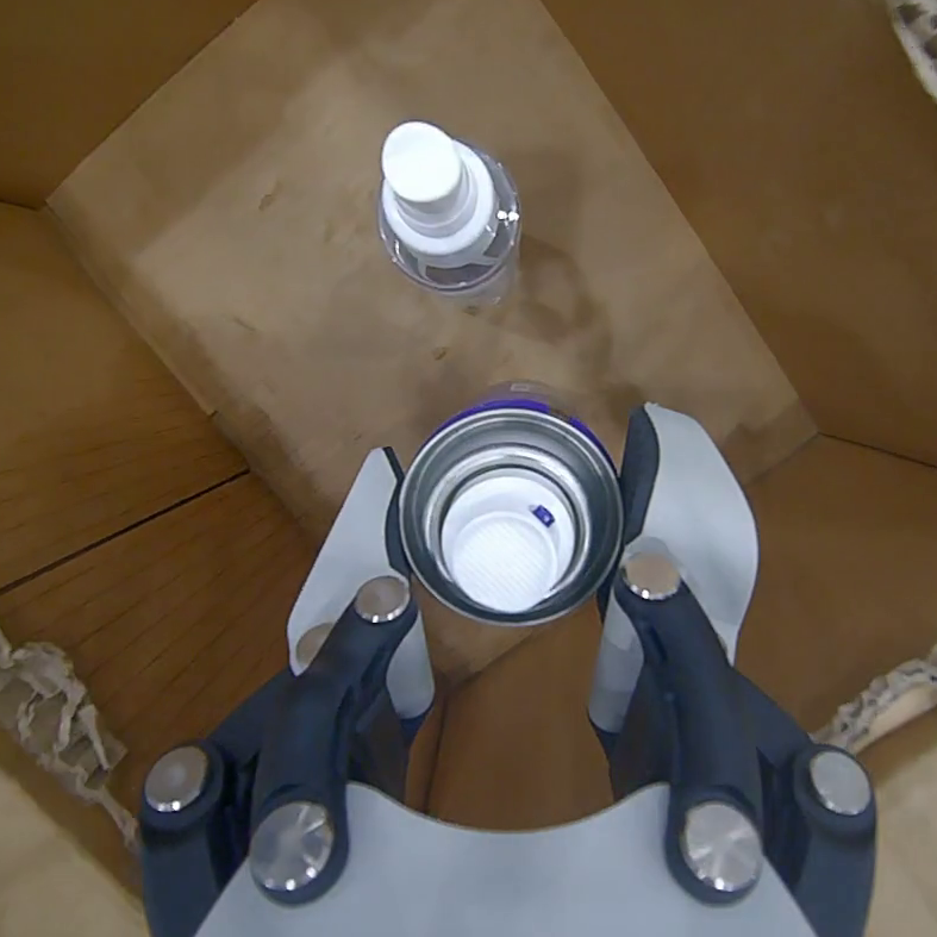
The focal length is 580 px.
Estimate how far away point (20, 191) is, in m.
0.216
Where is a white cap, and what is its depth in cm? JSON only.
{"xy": [506, 533], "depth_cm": 9.6}
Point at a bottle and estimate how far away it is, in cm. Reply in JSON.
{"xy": [448, 206], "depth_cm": 11.5}
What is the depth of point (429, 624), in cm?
27.3
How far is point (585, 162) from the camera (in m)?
0.236
